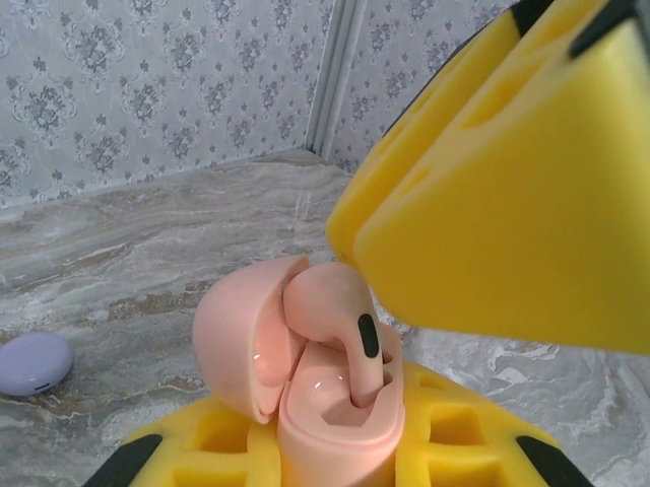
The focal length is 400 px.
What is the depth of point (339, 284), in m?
0.07
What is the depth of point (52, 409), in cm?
27.7
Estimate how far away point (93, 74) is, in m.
0.47
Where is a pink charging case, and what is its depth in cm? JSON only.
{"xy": [274, 367], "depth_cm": 6.7}
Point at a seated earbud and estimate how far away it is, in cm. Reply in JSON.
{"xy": [328, 299], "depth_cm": 6.7}
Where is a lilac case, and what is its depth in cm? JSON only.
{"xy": [37, 359], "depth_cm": 28.1}
